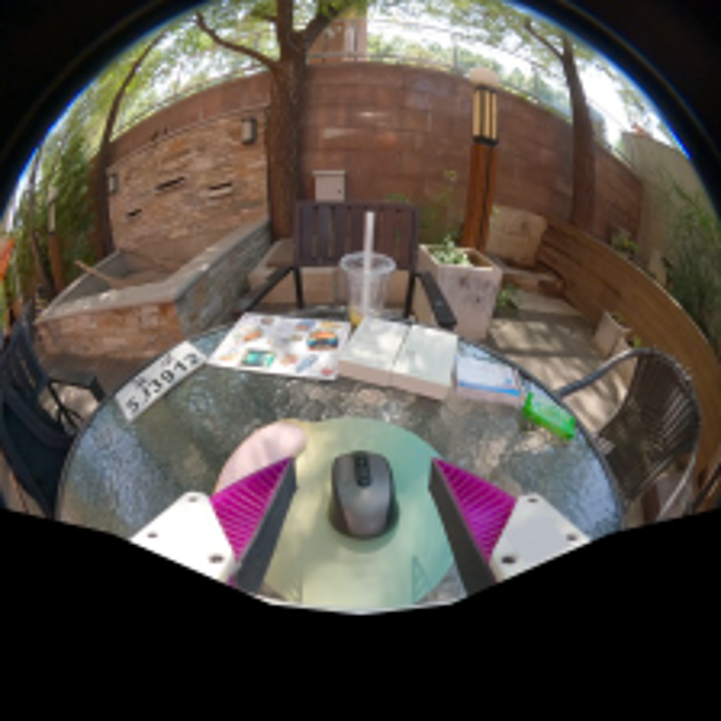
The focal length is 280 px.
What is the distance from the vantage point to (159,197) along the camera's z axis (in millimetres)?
2315

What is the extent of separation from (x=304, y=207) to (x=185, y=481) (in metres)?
1.021

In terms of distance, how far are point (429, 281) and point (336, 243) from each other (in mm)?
408

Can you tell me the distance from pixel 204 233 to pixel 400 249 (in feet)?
9.286

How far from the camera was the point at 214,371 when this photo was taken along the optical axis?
382mm

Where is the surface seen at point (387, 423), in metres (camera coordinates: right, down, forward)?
(0.031, 0.074, 0.322)

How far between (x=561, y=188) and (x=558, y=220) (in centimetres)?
65.7

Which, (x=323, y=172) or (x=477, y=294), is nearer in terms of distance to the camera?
(x=477, y=294)

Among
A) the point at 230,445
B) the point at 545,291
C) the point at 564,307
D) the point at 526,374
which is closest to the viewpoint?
the point at 230,445

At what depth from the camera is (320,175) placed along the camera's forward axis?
2.463 meters

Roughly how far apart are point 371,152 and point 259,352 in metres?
2.976

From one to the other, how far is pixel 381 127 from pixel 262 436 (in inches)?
126.74

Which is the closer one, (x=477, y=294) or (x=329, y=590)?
(x=329, y=590)

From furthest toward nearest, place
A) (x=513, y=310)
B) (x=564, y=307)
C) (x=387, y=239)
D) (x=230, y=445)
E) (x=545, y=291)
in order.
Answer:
(x=545, y=291) → (x=564, y=307) → (x=513, y=310) → (x=387, y=239) → (x=230, y=445)

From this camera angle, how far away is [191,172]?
219.3cm

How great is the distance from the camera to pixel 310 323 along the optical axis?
0.487 metres

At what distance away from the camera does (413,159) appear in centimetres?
244.1

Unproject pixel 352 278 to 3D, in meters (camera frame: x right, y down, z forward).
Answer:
(-0.013, -0.127, 0.430)

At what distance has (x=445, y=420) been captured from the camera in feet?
1.083

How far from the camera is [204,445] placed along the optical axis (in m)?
0.283

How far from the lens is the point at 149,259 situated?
9.169 ft

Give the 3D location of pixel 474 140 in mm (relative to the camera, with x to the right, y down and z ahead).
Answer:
(813, -1569, 1406)

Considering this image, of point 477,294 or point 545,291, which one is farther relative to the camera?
point 545,291
